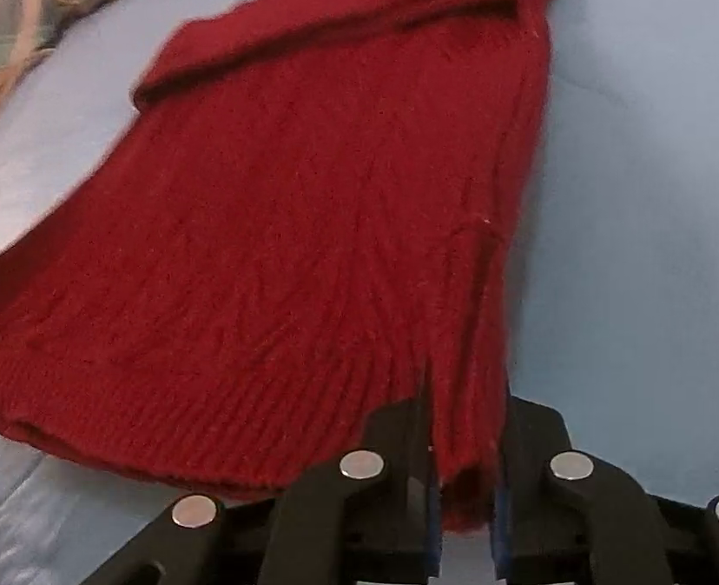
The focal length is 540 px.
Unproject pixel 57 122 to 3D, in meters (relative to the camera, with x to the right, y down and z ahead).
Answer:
(-0.438, -0.220, 0.648)

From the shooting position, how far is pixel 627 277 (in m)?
0.207

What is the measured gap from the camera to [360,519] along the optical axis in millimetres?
77

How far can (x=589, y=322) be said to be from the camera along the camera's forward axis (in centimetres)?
20.4

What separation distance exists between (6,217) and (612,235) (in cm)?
62.9

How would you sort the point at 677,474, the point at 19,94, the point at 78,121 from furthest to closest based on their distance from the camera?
the point at 19,94 > the point at 78,121 > the point at 677,474

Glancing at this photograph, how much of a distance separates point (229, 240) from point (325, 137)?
8.0 cm

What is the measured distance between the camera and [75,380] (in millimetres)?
265

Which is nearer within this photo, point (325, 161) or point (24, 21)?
point (325, 161)

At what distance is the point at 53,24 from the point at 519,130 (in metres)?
1.312

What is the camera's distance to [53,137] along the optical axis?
61.5cm

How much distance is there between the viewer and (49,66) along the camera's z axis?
901mm

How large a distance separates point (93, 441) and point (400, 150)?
0.216m

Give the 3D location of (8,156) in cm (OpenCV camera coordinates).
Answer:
(-55.3, -18.4, 68.2)

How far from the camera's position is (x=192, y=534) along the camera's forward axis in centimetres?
7.1

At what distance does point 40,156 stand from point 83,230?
35.1cm

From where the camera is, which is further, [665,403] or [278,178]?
[278,178]

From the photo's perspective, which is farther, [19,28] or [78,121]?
[19,28]

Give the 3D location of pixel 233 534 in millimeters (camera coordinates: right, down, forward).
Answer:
(-21, 37, 76)

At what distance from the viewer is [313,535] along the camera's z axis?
0.069m

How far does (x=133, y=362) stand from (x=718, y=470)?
0.266 m

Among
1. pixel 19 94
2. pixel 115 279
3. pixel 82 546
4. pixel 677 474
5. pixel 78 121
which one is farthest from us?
pixel 19 94

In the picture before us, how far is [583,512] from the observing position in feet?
0.226
